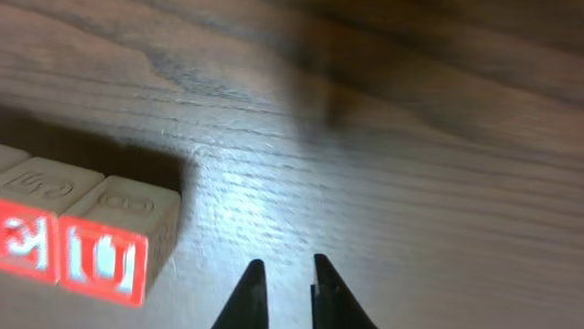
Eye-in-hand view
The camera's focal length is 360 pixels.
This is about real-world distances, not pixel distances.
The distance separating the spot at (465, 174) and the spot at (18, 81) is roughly 16.3cm.
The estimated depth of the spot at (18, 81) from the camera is 12.2cm.
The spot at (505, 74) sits 11.2cm from the camera.
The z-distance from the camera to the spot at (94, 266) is 11.4cm.
